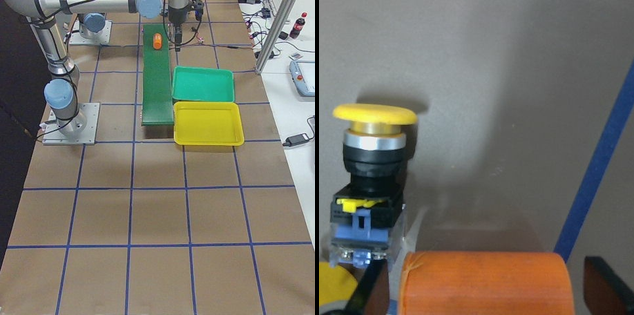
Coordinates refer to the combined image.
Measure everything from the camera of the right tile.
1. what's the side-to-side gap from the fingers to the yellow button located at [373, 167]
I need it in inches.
2.0 in to the left to line up with the yellow button located at [373, 167].
